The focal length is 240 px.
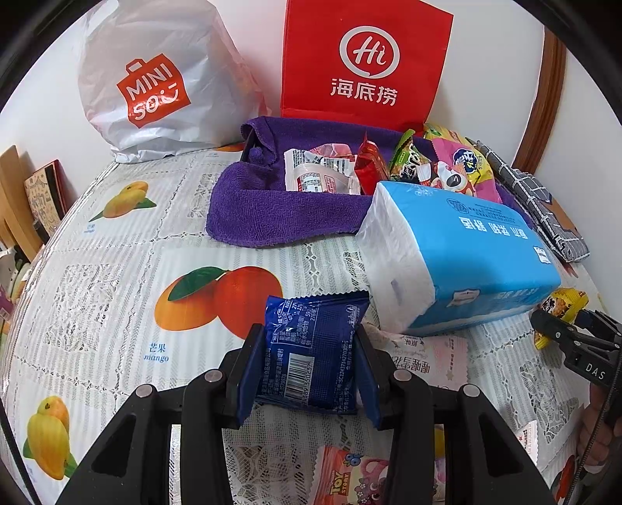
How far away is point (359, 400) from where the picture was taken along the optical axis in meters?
0.097

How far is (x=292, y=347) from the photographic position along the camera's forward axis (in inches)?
4.04

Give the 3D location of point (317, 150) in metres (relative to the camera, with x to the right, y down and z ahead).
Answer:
(0.010, -0.116, 0.212)

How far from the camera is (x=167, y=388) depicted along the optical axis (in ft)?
0.323

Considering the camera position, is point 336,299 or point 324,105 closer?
point 336,299

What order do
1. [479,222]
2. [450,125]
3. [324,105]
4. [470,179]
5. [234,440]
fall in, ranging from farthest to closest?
1. [450,125]
2. [324,105]
3. [470,179]
4. [479,222]
5. [234,440]

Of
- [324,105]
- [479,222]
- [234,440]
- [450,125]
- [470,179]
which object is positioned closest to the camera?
[234,440]

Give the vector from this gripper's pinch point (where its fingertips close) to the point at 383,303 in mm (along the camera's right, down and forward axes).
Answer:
(45, -15, 4)

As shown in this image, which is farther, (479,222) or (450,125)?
(450,125)

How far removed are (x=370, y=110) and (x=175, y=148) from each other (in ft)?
0.923

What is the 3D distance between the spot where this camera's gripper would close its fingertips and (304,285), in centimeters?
3.2

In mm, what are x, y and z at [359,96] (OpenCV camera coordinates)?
(73, -241, 264)

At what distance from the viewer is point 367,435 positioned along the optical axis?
0.095 meters

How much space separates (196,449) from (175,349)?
84mm

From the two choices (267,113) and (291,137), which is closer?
(291,137)

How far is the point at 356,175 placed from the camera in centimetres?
20.6

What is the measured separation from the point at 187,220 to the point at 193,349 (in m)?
0.114

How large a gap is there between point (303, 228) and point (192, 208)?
0.353 ft

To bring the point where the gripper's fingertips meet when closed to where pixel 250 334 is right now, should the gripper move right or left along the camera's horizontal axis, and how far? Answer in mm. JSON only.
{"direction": "left", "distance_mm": 24}

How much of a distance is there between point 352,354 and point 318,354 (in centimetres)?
1.5

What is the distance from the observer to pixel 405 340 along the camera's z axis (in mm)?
111

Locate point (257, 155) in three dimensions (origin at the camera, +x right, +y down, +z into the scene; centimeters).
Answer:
(-4.6, -10.6, 20.2)

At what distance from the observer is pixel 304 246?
172 millimetres

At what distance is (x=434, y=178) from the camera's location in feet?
0.583

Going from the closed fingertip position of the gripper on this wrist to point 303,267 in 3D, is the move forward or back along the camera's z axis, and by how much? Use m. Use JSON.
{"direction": "forward", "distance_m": 0.029}

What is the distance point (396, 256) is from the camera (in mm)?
119

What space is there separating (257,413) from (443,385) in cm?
9.5
